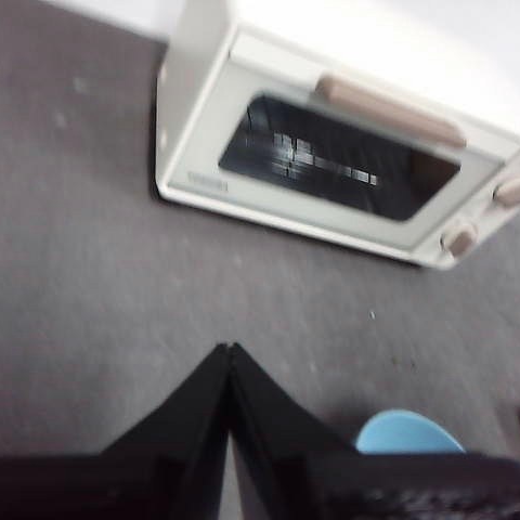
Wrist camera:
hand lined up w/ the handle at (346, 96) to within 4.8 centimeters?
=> no
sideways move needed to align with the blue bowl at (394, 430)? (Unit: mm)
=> 125 millimeters right
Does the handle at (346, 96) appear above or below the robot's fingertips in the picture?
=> above
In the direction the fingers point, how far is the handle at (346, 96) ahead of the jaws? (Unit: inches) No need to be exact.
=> ~11 inches
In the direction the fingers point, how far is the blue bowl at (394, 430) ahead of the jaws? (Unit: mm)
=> ~199 millimeters
